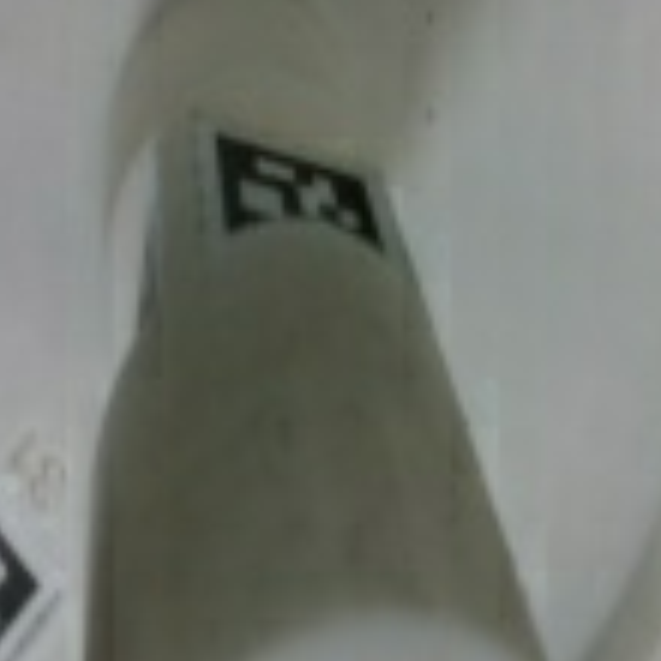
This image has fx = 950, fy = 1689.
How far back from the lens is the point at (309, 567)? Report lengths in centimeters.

~6.9 cm

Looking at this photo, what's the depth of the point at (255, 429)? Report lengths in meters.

~0.079 m

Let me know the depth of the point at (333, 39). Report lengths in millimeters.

~150 mm

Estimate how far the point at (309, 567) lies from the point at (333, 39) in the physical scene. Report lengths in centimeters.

~8.9 cm

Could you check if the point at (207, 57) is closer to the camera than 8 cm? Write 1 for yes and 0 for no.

0

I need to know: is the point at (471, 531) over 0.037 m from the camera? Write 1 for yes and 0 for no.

1

